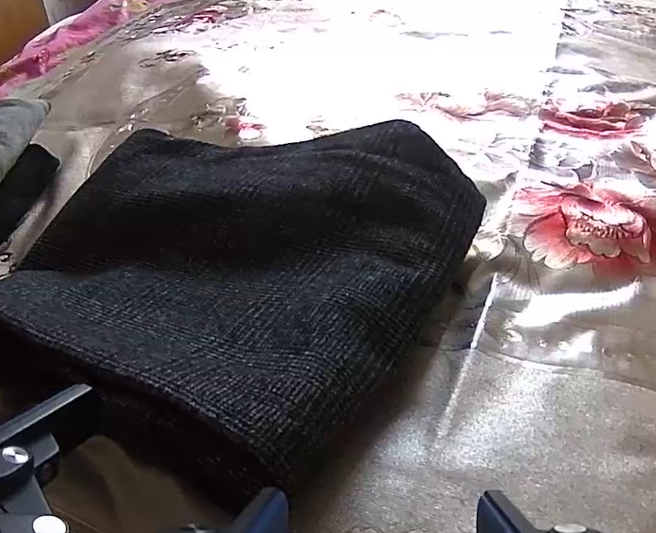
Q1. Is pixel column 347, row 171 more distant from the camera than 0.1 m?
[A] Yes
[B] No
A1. A

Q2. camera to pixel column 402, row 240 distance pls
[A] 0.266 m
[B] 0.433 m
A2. A

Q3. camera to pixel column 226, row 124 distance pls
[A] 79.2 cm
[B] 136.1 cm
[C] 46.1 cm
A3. C

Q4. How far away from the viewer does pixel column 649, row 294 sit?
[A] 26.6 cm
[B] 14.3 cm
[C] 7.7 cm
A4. A

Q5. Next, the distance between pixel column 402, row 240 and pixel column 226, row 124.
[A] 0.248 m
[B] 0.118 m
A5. A

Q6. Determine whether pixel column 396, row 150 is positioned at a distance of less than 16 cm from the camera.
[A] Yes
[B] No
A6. B

